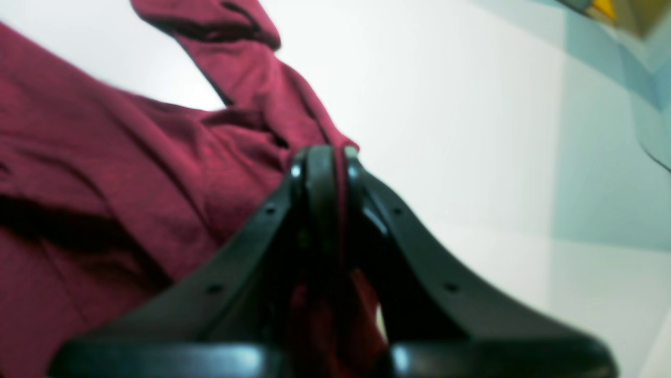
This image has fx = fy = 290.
Quick one: depth of point (70, 208)?
Answer:
Point (70, 208) sits 5.3 inches from the camera.
depth from camera for point (466, 132)
Answer:
The distance from the camera to point (466, 132) is 10.9 inches.
From the camera's viewpoint, is point (584, 118) closer in than point (539, 161)?
Answer:
No
Would you say point (397, 153) or point (75, 122) is farther from the camera?
Answer:
Comparing point (397, 153) with point (75, 122), the object at greater depth is point (397, 153).
Could you estimate how far point (351, 125) is from the camera?
Answer:
The depth of point (351, 125) is 9.8 inches.
What is the direct line distance between point (70, 208) and point (584, 118)?
Answer:
As the crow flies, point (70, 208) to point (584, 118) is 18.4 inches.
Any idea how far point (539, 161) is from point (351, 125)?
Answer:
distance from point (539, 161) to point (351, 125) is roughly 7.6 inches
What's the length of the vector from point (397, 153) to point (466, 132)?
Answer:
The real-world distance between point (397, 153) and point (466, 132) is approximately 3.2 inches.
